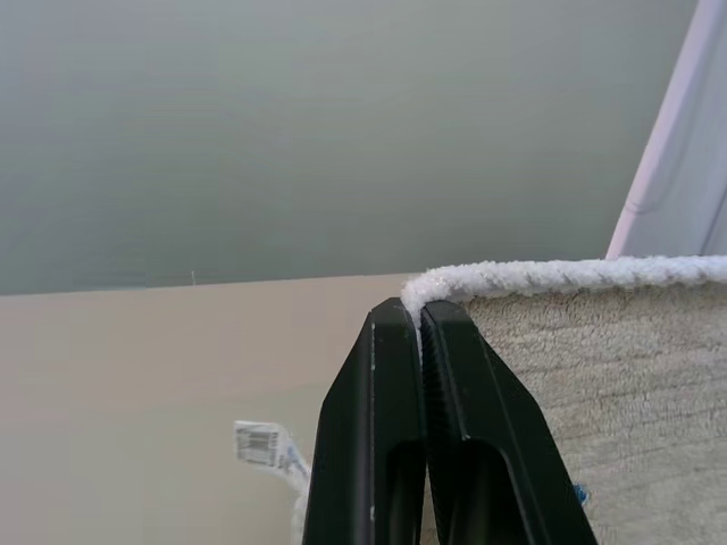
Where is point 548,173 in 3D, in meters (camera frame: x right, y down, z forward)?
(0.340, -0.189, 0.831)

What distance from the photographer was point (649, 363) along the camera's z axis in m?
0.119

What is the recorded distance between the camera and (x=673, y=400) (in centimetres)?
12.5

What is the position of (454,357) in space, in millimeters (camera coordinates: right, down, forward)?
(15, 13, 73)

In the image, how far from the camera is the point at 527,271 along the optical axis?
0.325 feet

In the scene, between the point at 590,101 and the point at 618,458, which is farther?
the point at 590,101

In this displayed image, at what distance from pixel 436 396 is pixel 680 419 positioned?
101mm

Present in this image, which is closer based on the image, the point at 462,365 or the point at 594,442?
the point at 462,365

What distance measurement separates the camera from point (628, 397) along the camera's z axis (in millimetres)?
120

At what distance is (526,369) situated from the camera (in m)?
0.108

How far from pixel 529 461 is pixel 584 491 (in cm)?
8.3

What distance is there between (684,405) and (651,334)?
0.097 ft

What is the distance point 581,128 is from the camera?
814 mm

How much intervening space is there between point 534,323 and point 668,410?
0.059 m

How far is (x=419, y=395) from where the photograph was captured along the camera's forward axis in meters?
0.067

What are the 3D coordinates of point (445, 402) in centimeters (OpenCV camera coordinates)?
(1.2, 1.9, 6.7)

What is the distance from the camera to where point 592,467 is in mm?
123

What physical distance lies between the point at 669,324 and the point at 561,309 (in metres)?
0.037

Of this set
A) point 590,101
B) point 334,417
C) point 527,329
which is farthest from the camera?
point 590,101

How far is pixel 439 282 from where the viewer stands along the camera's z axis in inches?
3.62

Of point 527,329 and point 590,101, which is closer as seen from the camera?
point 527,329

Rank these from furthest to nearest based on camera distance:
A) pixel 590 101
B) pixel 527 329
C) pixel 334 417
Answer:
pixel 590 101 → pixel 527 329 → pixel 334 417
